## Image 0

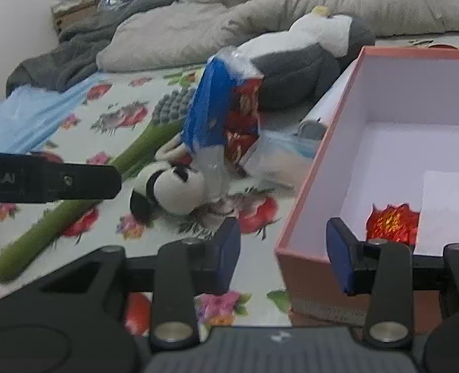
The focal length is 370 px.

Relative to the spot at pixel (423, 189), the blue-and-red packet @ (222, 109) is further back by 0.088 m.
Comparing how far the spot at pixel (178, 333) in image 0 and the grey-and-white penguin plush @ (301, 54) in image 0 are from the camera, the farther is the grey-and-white penguin plush @ (301, 54) in image 0.
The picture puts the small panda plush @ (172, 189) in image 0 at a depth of 0.422 m.
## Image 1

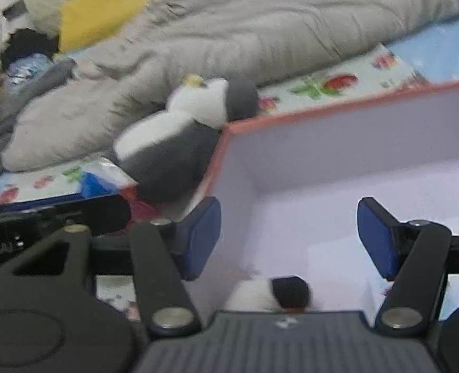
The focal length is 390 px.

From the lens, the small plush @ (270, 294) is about 0.337 m away.
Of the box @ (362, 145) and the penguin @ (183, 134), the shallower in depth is the box.
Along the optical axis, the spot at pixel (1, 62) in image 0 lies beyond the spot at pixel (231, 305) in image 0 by 1.129 m.
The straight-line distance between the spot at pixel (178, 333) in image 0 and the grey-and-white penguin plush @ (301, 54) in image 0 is 0.511 m.
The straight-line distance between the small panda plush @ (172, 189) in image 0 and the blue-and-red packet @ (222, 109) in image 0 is 0.126 m.
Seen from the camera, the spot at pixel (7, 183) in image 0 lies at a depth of 0.121 m.
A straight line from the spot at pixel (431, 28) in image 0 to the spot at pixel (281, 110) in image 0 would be 0.407 m long.
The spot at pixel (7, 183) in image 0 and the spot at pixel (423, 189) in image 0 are 0.401 m apart.
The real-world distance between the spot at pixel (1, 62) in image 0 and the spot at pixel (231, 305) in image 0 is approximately 1.735 m.
